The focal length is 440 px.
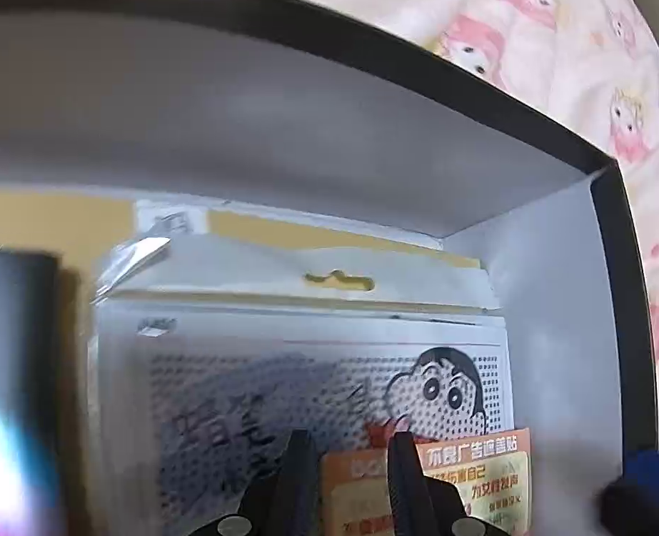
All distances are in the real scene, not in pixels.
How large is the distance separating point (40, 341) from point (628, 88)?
509 millimetres

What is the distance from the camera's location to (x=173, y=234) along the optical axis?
13.5cm

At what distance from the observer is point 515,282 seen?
0.197 m

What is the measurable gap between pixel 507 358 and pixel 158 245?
0.504ft

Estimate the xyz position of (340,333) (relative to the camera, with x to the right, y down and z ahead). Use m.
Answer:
(0.004, 0.022, 0.146)

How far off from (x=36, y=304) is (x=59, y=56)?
0.216 feet

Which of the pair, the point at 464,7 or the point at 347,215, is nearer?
the point at 347,215

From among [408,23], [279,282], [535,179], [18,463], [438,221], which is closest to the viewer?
[18,463]

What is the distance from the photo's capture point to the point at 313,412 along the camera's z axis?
13.5cm

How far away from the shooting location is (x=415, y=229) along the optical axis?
0.211 m

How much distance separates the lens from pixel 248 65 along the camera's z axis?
0.109m

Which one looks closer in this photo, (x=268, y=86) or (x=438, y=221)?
(x=268, y=86)

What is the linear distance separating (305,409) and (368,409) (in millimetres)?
23

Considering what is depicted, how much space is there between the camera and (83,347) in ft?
0.352

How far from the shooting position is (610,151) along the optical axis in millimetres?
319

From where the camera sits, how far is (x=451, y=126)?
13.9 centimetres

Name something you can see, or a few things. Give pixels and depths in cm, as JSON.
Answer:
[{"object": "bagged cartoon card", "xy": [280, 368], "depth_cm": 13.4}, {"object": "orange sticker pack", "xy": [488, 482], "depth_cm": 15.7}, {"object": "black box", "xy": [210, 11], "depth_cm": 9.1}]

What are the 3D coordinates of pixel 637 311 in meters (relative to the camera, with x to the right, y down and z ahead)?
(0.119, 0.012, 0.140)
